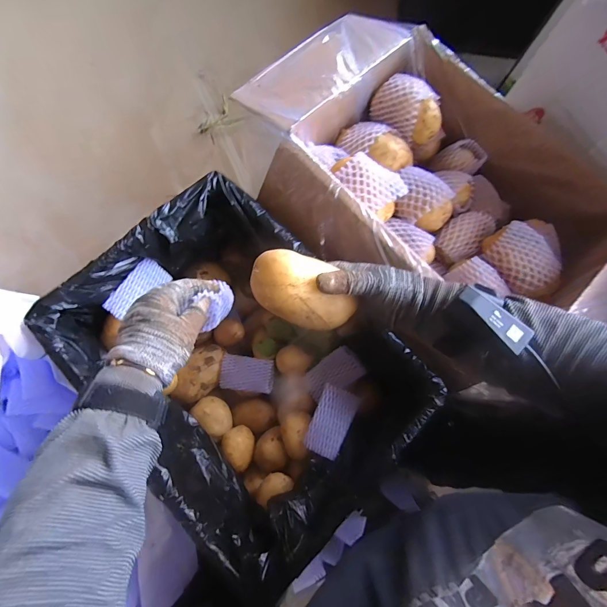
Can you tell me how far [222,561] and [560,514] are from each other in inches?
13.55

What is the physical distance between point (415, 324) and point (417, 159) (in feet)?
1.364

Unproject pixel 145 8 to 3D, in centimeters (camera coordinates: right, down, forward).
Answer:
(-49.5, -92.2, 100.8)

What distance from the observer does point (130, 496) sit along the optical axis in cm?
24.5

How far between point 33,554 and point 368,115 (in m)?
0.671

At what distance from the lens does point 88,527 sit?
21.8cm

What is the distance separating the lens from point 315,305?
0.330 metres

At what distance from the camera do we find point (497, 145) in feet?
1.758

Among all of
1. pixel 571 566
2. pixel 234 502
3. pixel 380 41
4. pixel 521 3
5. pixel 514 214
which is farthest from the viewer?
pixel 521 3

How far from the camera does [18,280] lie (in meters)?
0.706

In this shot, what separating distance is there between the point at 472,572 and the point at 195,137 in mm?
963

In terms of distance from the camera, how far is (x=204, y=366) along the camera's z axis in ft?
1.898

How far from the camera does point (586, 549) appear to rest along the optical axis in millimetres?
178

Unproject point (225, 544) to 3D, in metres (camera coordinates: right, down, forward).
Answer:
(-0.092, 0.286, 0.382)

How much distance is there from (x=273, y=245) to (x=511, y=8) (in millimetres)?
865

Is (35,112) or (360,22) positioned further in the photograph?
(35,112)

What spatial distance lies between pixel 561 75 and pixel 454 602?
0.635 meters

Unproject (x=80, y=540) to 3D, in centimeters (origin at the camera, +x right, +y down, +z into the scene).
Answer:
(-14.6, 15.5, 21.2)

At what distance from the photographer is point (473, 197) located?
0.549 metres

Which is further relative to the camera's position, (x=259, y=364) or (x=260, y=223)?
(x=259, y=364)

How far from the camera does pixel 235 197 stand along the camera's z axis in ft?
1.613

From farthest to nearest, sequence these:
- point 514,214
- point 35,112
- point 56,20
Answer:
point 56,20, point 35,112, point 514,214

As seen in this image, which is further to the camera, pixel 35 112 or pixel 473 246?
pixel 35 112
